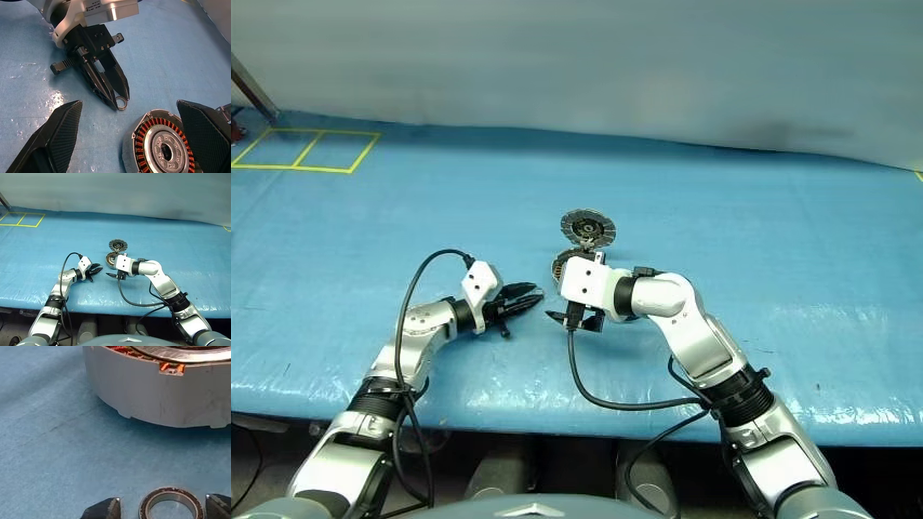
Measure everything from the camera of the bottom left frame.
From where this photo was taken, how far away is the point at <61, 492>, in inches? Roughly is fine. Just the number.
5
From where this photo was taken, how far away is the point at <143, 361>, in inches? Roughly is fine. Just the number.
4
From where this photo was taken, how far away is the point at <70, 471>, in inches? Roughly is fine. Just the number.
5
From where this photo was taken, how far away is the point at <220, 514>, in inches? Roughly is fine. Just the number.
3
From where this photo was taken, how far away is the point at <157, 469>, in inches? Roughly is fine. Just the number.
5
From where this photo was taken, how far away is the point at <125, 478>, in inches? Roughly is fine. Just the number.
5
